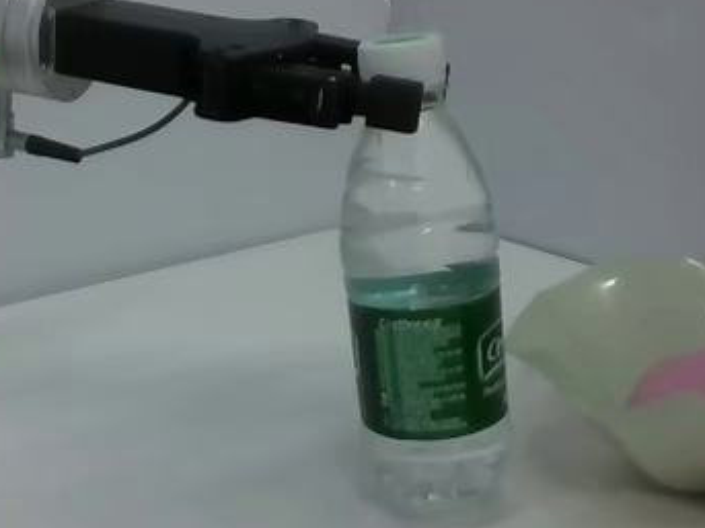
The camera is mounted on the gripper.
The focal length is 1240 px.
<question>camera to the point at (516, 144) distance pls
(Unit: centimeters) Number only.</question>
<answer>86.0</answer>
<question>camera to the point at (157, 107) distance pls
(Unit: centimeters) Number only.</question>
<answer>90.8</answer>
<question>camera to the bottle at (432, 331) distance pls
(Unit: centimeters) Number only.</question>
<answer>46.4</answer>
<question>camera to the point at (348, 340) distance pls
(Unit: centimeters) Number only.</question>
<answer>72.8</answer>
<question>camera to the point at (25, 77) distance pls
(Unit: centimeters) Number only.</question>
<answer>49.8</answer>
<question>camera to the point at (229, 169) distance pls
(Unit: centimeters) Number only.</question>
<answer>94.4</answer>
